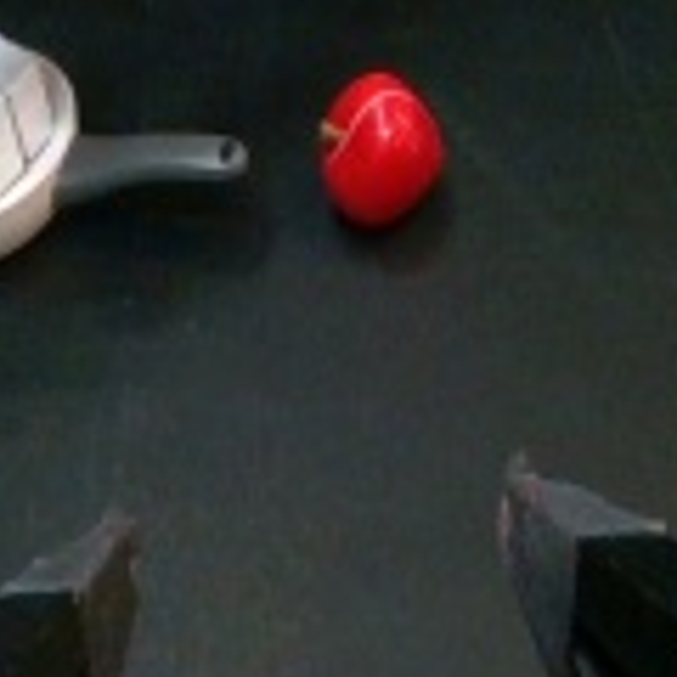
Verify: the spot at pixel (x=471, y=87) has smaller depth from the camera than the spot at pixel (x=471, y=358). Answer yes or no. no
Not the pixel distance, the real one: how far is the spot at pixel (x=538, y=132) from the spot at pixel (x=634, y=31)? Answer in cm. 9.9 centimetres
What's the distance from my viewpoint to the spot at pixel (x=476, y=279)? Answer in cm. 41.4 centimetres
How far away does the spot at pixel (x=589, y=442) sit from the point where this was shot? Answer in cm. 36.5 centimetres
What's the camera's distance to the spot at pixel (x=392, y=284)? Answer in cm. 41.1 centimetres
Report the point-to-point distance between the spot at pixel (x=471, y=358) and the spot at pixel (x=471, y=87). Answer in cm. 15.3 centimetres
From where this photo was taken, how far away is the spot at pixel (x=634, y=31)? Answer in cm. 52.4 centimetres
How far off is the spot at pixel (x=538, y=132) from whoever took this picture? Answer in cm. 47.2 centimetres
